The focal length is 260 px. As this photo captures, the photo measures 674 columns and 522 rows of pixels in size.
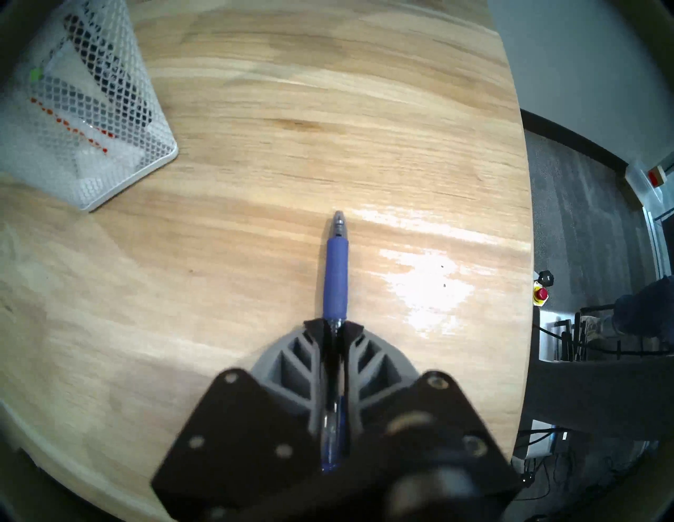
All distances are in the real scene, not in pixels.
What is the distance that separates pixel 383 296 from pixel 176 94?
19.4cm

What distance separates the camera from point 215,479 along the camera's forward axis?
0.044m

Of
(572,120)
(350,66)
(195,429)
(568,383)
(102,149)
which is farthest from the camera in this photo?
(572,120)

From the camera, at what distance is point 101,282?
0.385 feet

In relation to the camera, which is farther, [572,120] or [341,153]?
[572,120]

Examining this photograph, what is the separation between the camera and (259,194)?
139 mm

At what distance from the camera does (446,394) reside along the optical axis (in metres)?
0.069

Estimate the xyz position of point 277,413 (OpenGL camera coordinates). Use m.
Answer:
(-0.015, -0.040, -0.063)

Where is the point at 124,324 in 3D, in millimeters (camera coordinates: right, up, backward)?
(-105, -33, -113)

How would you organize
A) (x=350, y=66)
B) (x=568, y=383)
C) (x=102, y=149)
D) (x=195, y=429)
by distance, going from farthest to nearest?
(x=568, y=383) > (x=350, y=66) > (x=102, y=149) > (x=195, y=429)

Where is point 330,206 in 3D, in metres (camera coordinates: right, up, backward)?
(-0.003, 0.029, -0.140)

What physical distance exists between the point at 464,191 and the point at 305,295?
11.3 centimetres

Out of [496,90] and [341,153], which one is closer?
[341,153]

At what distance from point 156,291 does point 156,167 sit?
0.073 meters

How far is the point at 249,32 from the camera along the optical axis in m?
0.183

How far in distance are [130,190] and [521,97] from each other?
157.7 cm

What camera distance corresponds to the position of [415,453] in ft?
0.165

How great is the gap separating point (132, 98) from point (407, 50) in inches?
8.01

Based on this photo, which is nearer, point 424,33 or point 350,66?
point 350,66

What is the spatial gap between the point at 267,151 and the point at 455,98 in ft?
0.474

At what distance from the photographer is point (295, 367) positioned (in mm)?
85

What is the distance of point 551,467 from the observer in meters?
0.675

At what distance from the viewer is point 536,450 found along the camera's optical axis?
463 mm
